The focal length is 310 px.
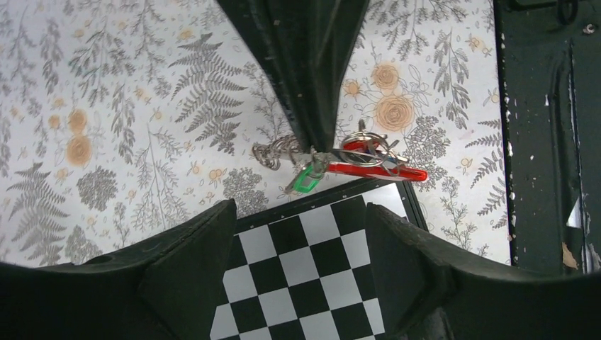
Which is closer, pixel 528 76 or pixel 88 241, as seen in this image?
pixel 528 76

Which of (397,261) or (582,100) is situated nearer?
(397,261)

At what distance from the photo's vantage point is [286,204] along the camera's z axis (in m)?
0.336

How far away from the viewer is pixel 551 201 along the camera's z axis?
0.999 feet

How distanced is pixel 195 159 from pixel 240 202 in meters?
0.080

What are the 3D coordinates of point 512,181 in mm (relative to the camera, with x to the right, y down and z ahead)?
(217, 9, 312)

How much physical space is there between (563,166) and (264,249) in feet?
1.047

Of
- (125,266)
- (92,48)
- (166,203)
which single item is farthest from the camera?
(92,48)

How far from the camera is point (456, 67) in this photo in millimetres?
325

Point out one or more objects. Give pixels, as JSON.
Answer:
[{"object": "green-tagged key", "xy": [305, 183]}, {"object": "metal ring", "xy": [273, 152]}, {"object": "keyring", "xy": [383, 168]}]

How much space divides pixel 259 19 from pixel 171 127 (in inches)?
12.69

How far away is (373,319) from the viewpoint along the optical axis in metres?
0.314

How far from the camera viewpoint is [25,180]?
16.75 inches

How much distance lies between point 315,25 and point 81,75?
1.454ft

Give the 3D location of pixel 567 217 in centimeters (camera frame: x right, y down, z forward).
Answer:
(26.5, 4.5, 30.1)

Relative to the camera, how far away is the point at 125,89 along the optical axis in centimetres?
39.9

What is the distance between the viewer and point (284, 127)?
359 millimetres

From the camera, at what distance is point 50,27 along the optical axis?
0.424 m
